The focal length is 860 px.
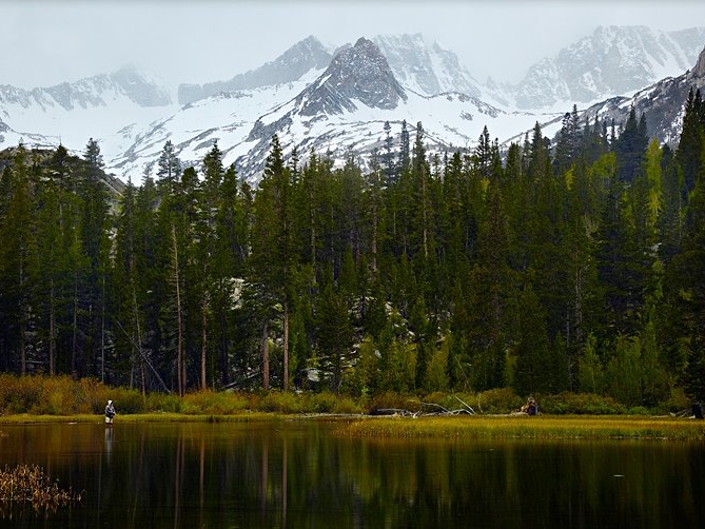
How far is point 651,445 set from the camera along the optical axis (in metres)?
47.4

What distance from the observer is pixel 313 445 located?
4998 cm

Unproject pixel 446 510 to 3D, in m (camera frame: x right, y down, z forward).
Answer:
(3.06, 8.02, 28.00)

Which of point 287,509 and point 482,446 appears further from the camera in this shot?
point 482,446

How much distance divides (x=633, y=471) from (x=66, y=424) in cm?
4963

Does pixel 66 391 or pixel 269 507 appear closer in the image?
pixel 269 507

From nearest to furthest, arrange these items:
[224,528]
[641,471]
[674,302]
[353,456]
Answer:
[224,528] → [641,471] → [353,456] → [674,302]

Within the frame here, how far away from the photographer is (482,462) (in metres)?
40.1

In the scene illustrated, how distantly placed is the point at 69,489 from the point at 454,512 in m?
14.6

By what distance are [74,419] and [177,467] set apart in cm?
3765

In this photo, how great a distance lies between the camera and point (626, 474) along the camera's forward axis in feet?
115

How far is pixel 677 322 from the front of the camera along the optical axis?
67.7 metres

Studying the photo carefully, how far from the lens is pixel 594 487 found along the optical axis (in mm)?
31860

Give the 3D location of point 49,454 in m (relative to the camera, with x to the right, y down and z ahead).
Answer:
(-15.38, 9.65, 43.91)

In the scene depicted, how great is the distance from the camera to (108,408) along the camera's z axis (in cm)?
6731

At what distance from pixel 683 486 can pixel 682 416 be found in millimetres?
34144

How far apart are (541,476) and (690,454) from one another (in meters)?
11.7

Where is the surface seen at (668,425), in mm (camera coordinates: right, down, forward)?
(19587, 9958, 53038)

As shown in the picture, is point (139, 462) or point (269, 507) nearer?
point (269, 507)

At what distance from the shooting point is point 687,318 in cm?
6777

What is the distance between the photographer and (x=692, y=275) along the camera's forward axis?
65903mm

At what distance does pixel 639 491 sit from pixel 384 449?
18186mm

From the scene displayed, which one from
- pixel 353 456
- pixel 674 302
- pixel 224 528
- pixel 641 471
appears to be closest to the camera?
pixel 224 528
